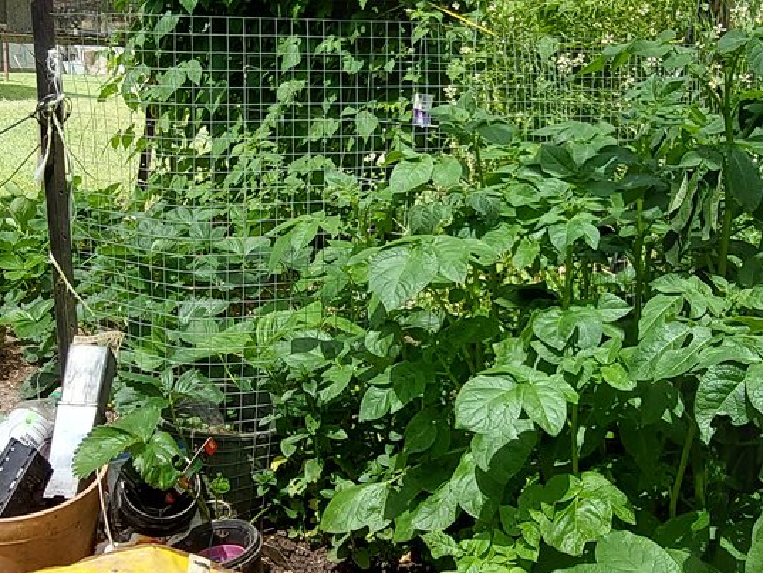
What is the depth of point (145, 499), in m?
1.957
